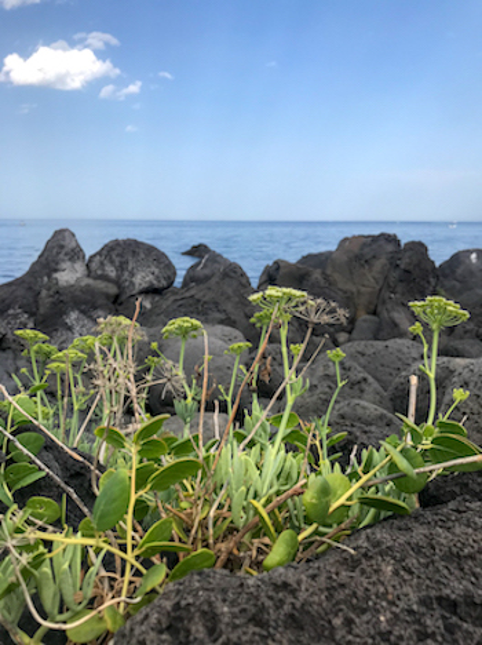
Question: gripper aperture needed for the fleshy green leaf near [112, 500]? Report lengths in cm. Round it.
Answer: 3 cm.

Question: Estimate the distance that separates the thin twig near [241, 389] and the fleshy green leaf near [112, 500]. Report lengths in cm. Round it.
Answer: 19 cm.

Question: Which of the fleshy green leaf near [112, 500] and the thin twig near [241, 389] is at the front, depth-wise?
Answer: The fleshy green leaf.

